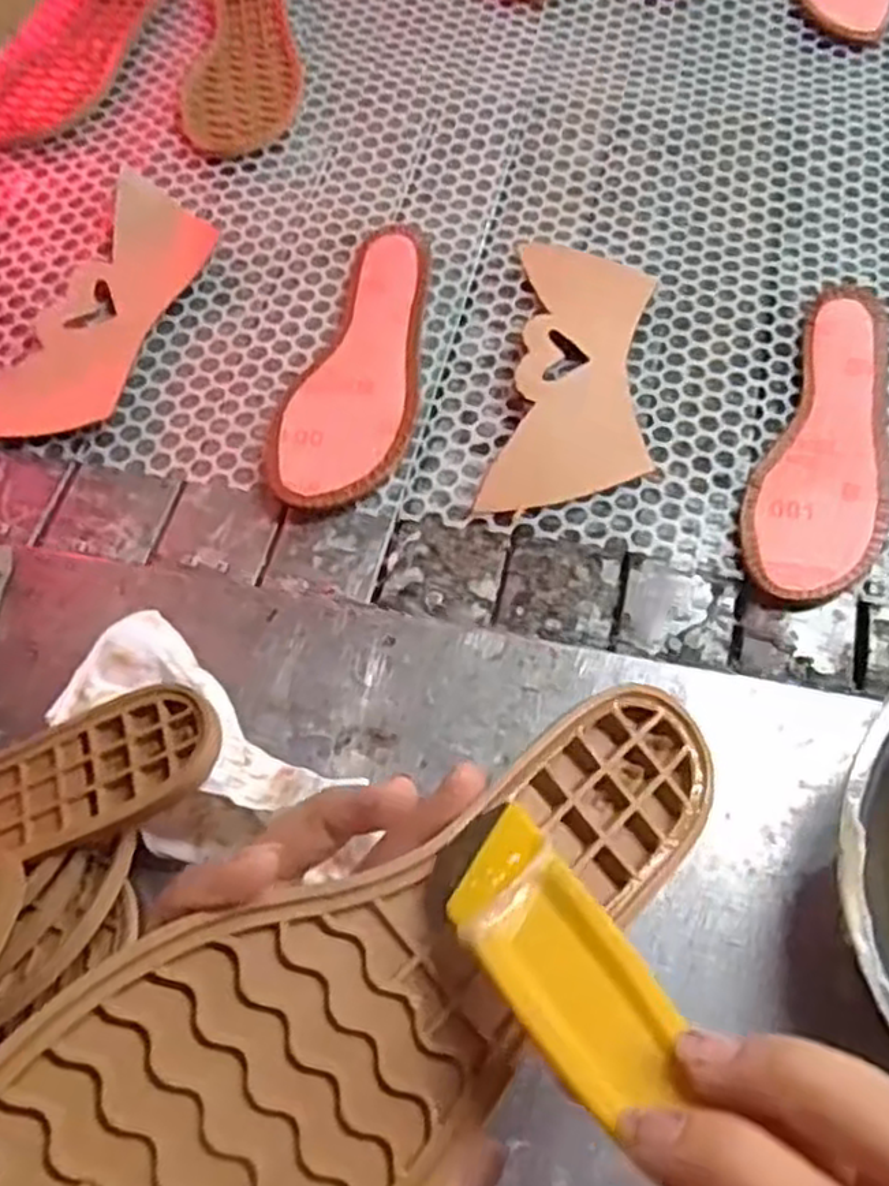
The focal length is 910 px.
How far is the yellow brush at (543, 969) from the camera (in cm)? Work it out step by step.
Opposite edges: (473, 819), (684, 1105)
True size across the line of sight ≈ 8.7 cm
Size in the image = √((684 - 473)² + (1105 - 819)²) = 355 px
Distance = focal length · true size / size in the image = 910 · 8.7 / 355 = 22.3 cm
